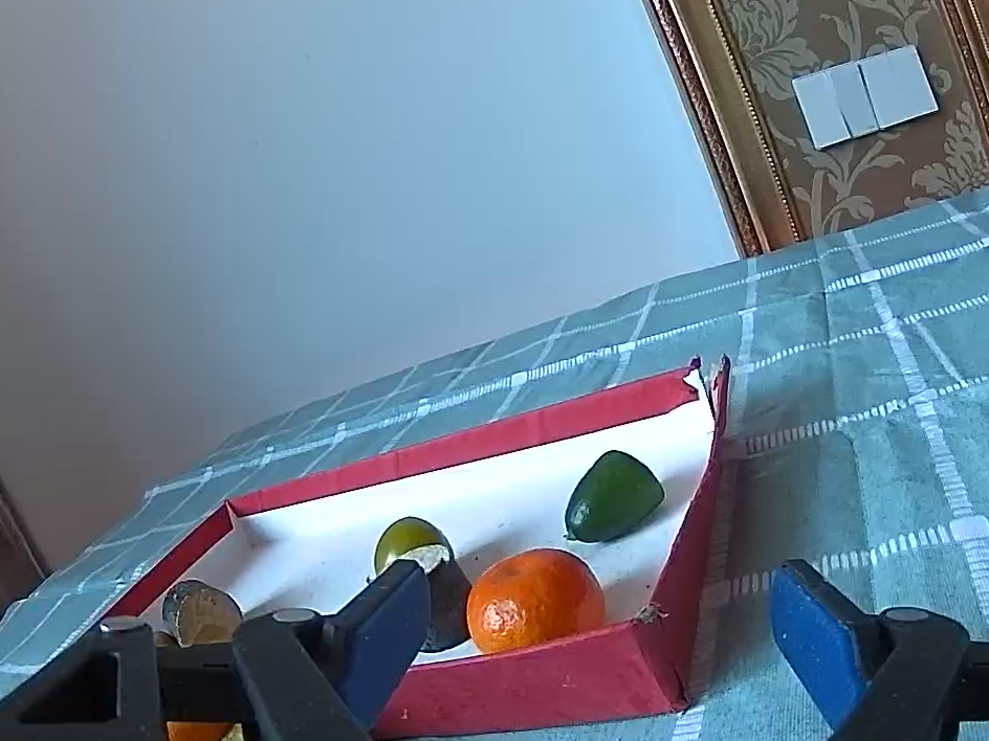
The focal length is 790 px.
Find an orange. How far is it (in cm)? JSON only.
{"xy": [536, 594], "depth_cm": 23.6}
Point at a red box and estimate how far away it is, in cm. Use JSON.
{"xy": [281, 547], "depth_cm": 43.3}
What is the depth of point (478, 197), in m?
0.935
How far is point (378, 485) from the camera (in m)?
0.427
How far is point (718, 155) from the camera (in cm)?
86.4
